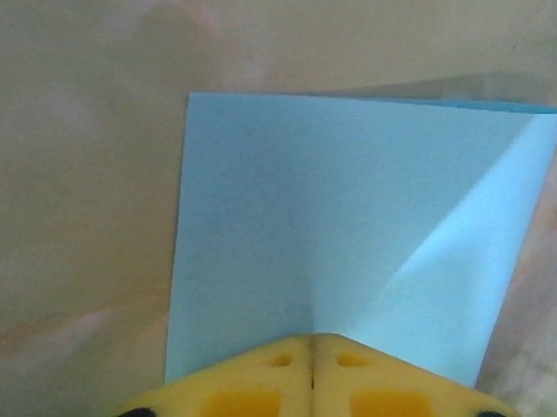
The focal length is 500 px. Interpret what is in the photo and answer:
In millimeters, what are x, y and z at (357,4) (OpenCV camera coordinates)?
(12, -30, 72)

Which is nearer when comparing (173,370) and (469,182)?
(173,370)

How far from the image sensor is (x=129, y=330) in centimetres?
7.0

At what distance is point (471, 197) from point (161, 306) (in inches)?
2.71

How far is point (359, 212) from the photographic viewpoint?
8.8 cm

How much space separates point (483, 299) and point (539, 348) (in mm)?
83

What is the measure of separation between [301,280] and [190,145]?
34 millimetres

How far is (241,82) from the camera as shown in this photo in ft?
0.215

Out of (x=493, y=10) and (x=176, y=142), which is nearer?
(x=176, y=142)

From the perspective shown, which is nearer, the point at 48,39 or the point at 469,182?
the point at 48,39

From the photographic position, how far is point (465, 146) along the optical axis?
9.8 centimetres

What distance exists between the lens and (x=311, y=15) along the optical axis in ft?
0.224

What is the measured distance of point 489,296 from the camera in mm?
129

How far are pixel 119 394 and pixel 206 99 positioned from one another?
0.141ft

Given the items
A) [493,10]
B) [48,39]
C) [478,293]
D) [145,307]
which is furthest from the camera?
[478,293]

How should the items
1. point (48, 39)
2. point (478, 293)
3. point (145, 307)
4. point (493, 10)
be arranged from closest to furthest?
point (48, 39) → point (145, 307) → point (493, 10) → point (478, 293)

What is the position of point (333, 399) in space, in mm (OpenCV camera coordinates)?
(7, 25, 69)

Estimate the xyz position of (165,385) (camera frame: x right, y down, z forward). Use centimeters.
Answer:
(-1.6, 2.5, 7.5)

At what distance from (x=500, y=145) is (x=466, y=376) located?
7.3 cm

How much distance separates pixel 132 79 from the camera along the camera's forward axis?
0.057 meters

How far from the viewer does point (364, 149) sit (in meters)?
0.083

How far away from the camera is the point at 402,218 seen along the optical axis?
9.6cm

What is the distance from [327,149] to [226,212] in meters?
0.019
